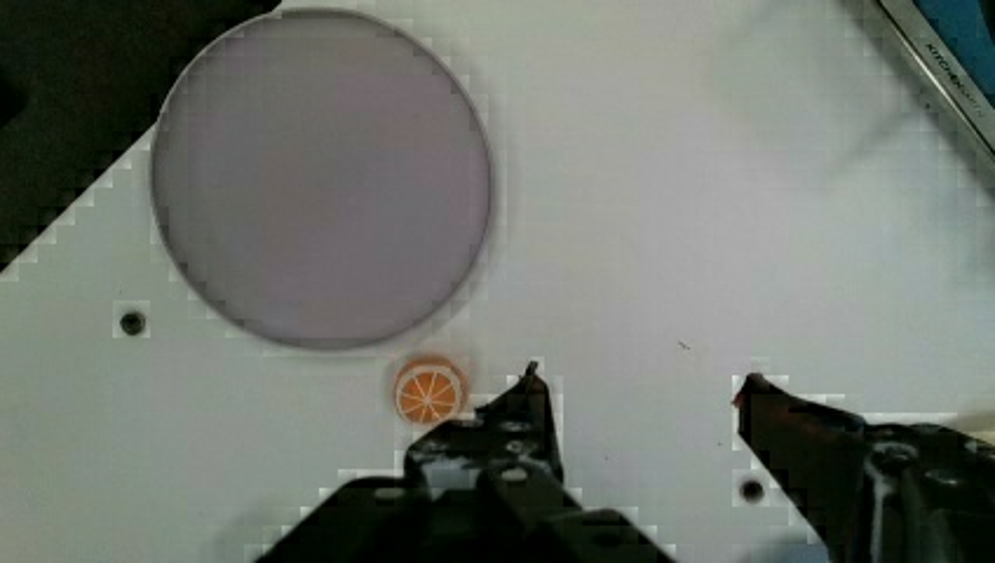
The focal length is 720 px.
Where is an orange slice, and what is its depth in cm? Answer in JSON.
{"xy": [428, 390], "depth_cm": 51.0}
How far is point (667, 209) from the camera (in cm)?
52.4
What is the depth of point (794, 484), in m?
0.15
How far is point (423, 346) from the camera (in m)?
0.51
